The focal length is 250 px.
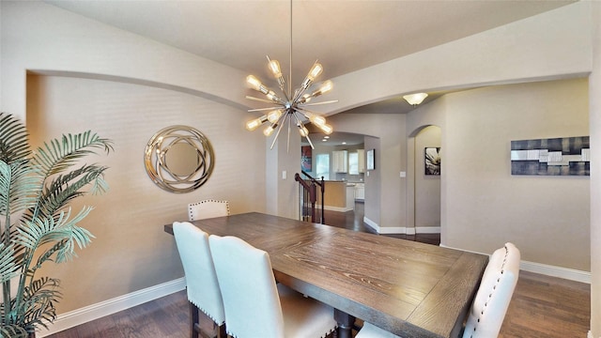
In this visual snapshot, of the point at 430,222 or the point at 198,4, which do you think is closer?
the point at 198,4

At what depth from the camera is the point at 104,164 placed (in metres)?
2.33

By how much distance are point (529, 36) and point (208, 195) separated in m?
3.53

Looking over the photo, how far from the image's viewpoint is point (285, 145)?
12.5 feet

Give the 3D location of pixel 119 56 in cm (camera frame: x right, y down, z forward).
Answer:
(-165, -102, 225)

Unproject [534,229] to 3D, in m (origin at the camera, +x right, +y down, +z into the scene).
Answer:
(2.99, 0.77, 3.15)

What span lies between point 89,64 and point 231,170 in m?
1.77

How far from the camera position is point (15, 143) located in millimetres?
1740

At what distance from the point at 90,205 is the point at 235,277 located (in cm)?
186

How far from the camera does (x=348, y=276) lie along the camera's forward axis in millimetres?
1254

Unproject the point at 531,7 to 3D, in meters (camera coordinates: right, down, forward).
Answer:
(1.77, -1.24, 1.89)

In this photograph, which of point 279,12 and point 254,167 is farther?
point 254,167

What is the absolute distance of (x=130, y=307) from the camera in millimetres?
2439

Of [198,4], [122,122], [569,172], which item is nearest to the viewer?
[198,4]

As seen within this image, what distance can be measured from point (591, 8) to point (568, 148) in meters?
1.81

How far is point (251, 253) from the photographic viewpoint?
1146mm

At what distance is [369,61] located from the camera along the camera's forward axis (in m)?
2.83

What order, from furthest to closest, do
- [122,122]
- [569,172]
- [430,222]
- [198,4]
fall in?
1. [430,222]
2. [569,172]
3. [122,122]
4. [198,4]

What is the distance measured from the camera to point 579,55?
1.85 m

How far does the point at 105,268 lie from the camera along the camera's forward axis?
7.65 feet

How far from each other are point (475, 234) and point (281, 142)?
315cm

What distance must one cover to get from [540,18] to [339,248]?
2439mm
